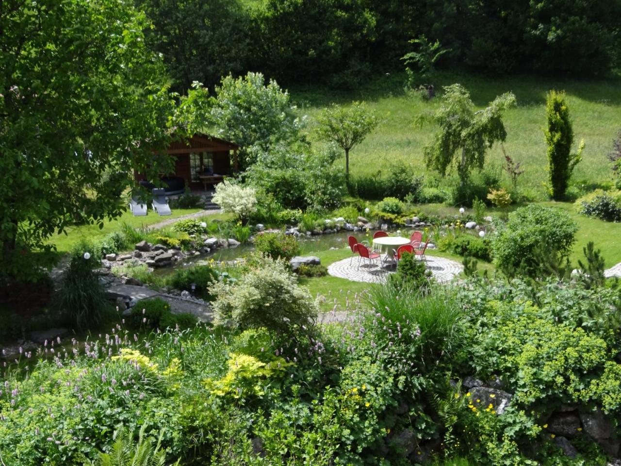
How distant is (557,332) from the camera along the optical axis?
6.96m

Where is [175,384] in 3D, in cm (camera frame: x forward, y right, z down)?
(584, -141, 158)

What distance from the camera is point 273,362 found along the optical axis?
6254 millimetres

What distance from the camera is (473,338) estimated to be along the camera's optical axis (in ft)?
23.2

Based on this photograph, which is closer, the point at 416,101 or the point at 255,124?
the point at 255,124

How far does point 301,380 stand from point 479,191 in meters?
16.9

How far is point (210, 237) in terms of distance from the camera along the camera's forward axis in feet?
57.0

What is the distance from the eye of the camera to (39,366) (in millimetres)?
7152

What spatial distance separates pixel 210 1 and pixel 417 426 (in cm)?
4329

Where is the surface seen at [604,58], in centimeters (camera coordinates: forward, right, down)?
(4450, 2346, -1393)

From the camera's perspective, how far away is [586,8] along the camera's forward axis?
147ft

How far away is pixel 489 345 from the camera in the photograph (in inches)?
273

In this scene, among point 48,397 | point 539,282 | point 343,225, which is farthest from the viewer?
point 343,225

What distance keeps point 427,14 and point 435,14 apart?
0.76 metres

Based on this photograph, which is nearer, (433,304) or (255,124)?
(433,304)

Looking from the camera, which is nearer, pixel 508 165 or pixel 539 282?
pixel 539 282

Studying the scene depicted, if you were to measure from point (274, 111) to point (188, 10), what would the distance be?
21963 millimetres

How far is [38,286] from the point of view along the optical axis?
412 inches

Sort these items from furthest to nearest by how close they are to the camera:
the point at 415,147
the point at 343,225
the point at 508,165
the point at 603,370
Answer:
the point at 415,147
the point at 508,165
the point at 343,225
the point at 603,370

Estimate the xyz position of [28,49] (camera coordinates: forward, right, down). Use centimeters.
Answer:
(982, -497, -324)

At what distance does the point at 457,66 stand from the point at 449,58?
0.95 metres

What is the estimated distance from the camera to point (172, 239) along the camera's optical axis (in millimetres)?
16297

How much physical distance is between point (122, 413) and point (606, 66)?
49381mm
